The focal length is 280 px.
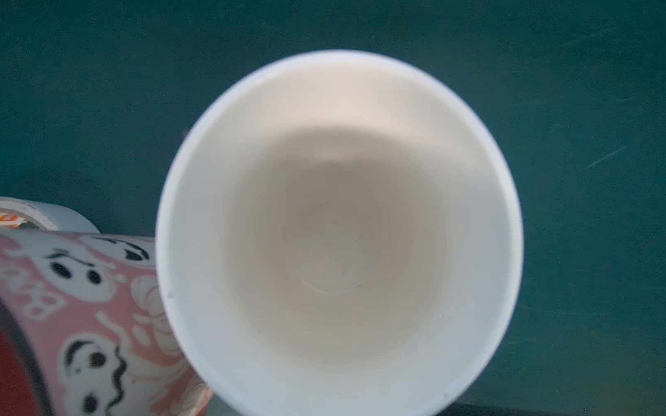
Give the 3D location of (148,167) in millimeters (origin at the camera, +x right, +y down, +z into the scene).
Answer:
(-114, -22, 174)

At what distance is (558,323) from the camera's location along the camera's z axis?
157mm

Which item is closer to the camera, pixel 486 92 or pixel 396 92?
pixel 396 92

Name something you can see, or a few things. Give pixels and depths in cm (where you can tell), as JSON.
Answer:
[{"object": "pink mug", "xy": [85, 316], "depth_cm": 6.2}, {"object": "white mug", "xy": [339, 247]}]

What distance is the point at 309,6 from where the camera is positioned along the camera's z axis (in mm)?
185

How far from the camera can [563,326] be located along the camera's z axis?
15.7 centimetres

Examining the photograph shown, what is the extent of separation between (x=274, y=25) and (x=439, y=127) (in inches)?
6.31

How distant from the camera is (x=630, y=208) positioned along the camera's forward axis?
16.4 centimetres

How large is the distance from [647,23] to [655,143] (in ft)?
0.218

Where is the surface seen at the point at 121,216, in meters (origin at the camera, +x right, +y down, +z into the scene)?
(-0.130, 0.006, 0.171)

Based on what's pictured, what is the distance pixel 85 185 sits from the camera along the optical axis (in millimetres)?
174

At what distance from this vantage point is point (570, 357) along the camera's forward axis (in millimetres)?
155

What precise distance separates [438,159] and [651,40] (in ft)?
0.689

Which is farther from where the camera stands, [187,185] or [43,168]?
[43,168]

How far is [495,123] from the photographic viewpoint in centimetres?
17.3

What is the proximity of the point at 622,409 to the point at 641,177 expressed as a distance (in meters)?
0.128

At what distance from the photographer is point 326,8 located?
18.4cm
